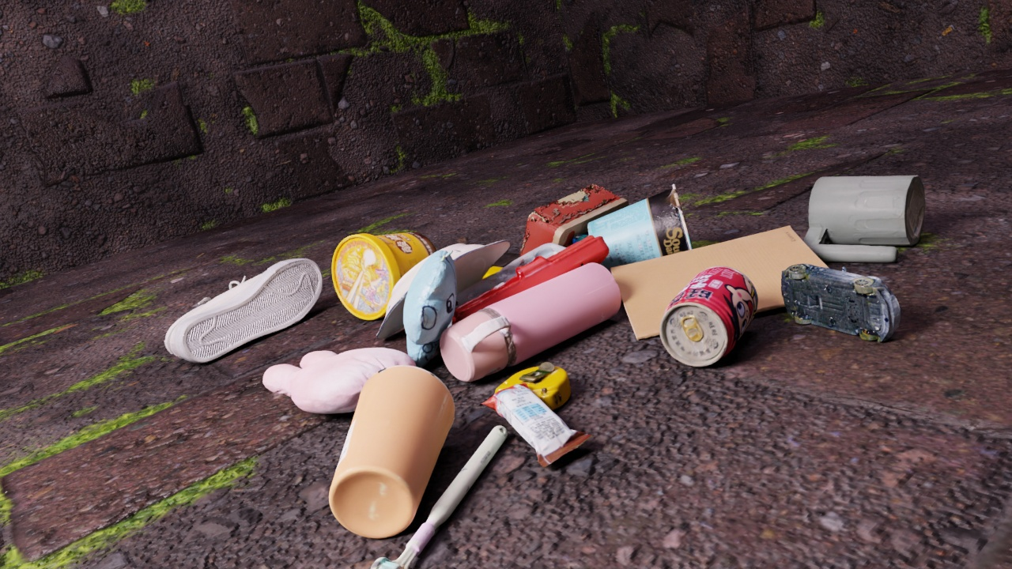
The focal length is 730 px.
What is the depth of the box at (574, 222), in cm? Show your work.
Edge pixels: (522, 244), (627, 199)
Physical size ≈ 16.2 cm
Apparent size = √((627 − 522)² + (244 − 199)²) = 114 px
Distance from the camera = focal length × physical size ÷ apparent size = 730 × 16.2 ÷ 114 = 103.7 cm
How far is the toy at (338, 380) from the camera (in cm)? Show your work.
Edge pixels: (263, 375), (414, 365)
Physical size ≈ 15.2 cm
Apparent size = √((414 − 263)² + (375 − 365)²) = 151 px
Distance from the camera = focal length × physical size ÷ apparent size = 730 × 15.2 ÷ 151 = 73.5 cm
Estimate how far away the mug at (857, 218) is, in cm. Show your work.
Edge pixels: (808, 218), (924, 218)
Physical size ≈ 13.2 cm
Apparent size = 924 − 808 = 116 px
Distance from the camera = focal length × physical size ÷ apparent size = 730 × 13.2 ÷ 116 = 83.1 cm
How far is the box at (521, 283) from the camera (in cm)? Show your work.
Edge pixels: (456, 309), (607, 247)
Physical size ≈ 19.3 cm
Apparent size = √((607 − 456)² + (309 − 247)²) = 163 px
Distance from the camera = focal length × physical size ÷ apparent size = 730 × 19.3 ÷ 163 = 86.4 cm
